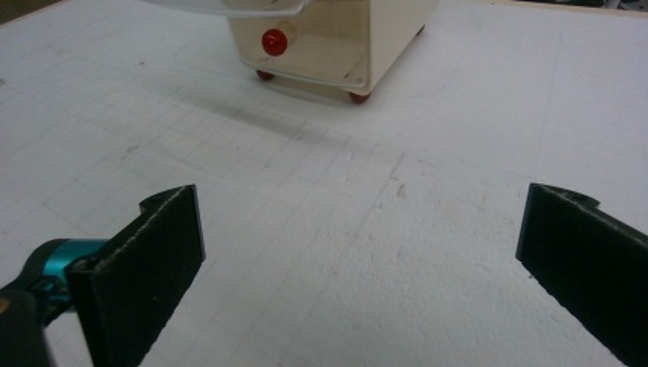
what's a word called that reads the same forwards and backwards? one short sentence It's called a palindrome.
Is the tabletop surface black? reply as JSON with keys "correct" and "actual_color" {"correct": false, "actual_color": "white"}
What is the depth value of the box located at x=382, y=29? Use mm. 217 millimeters
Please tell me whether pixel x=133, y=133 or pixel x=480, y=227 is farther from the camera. Pixel x=133, y=133
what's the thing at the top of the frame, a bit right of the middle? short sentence It's a cream-coloured box-like object with a round red knob and small red feet.
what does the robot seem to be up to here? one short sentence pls It isn't holding anything and its jaws are open, so it may be about to approach something on the table, but the exact task isn't clear.
